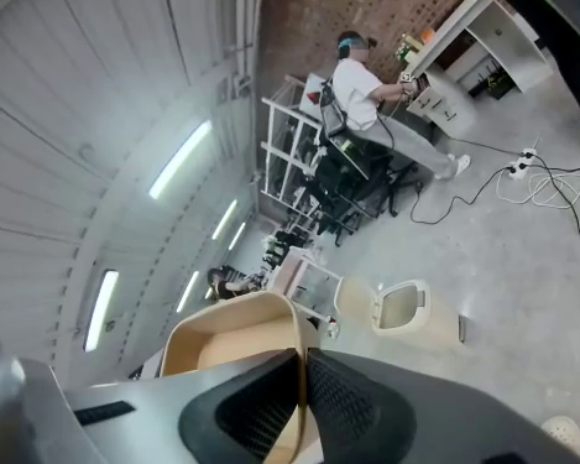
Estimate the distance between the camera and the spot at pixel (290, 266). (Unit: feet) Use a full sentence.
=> The camera sees the spot at pixel (290, 266) at a depth of 6.3 ft.
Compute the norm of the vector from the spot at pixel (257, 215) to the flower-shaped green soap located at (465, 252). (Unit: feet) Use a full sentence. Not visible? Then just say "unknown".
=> unknown
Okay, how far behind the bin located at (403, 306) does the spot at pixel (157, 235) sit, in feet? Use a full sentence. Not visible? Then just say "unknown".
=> How much farther the spot at pixel (157, 235) is than the bin located at (403, 306) from the camera: 6.6 ft.
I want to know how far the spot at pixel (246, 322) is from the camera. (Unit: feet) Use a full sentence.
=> The spot at pixel (246, 322) sits 0.5 ft from the camera.
